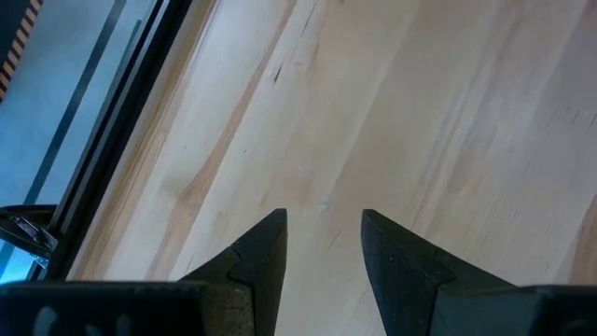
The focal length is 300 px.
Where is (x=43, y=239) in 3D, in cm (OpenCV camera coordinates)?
(-21.6, 5.8, 25.1)

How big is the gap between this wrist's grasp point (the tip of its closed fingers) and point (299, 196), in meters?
0.107

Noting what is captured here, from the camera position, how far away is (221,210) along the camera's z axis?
0.233 meters

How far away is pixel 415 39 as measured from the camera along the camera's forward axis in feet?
0.678

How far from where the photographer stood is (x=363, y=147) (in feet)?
0.682

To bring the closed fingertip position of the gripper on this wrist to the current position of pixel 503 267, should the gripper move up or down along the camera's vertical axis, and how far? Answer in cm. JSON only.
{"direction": "down", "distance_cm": 3.8}

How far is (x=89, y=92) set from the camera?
153.3cm

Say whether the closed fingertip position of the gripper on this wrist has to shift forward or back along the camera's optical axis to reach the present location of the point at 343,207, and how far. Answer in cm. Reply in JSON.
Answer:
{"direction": "forward", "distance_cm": 9.7}

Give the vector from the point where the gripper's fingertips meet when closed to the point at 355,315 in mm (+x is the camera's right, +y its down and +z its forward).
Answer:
(26, 75, 86)

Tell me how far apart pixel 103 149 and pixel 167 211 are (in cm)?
7.8

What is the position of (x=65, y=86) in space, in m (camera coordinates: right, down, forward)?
(-1.249, -0.448, 1.590)

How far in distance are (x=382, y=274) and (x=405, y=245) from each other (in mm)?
14

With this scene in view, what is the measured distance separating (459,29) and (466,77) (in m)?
0.034

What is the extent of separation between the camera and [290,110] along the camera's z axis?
22.6cm

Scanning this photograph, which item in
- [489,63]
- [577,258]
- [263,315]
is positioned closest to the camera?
[263,315]

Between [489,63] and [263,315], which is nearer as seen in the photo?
[263,315]

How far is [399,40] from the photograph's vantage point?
0.209 m

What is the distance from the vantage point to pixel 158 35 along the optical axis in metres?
0.256

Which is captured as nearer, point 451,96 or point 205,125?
point 451,96

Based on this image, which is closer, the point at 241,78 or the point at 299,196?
the point at 299,196

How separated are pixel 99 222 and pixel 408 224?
257 mm

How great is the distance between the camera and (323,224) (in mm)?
209

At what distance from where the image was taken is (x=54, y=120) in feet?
5.197

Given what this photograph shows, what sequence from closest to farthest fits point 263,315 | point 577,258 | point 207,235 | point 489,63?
point 263,315 < point 577,258 < point 489,63 < point 207,235

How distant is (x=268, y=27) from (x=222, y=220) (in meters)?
0.157

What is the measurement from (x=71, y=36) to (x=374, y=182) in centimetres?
206.1

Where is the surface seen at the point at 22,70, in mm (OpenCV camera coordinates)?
(-1589, -573, 1712)
